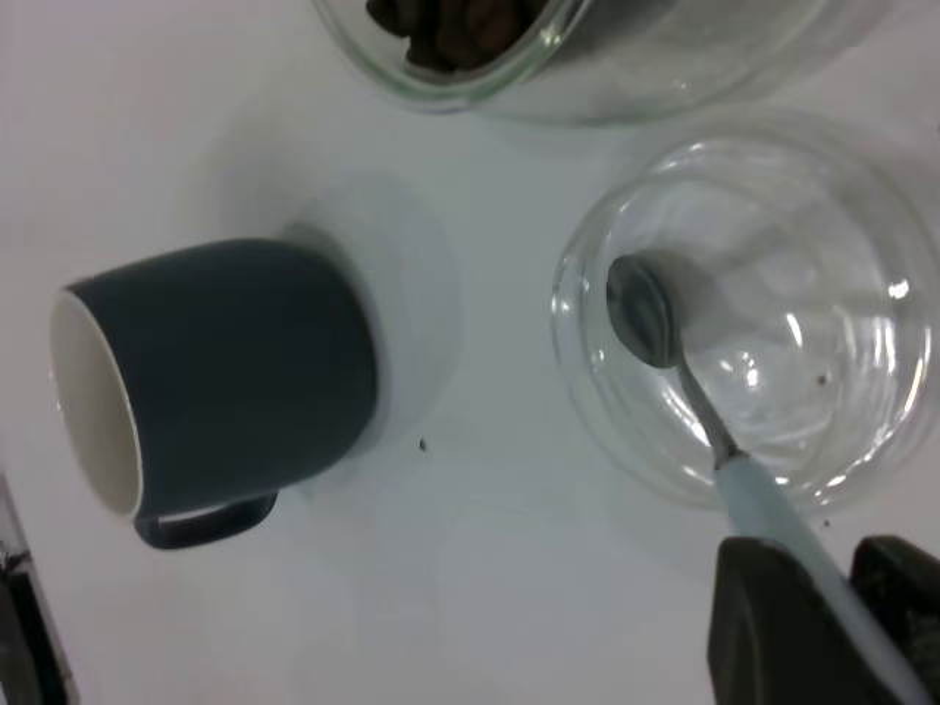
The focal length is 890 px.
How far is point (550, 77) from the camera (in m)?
0.227
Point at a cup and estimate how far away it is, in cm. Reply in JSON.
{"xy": [213, 366], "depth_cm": 27.6}
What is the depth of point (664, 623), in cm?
24.5
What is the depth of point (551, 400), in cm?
25.7
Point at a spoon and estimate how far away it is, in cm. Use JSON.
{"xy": [644, 301], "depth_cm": 21.7}
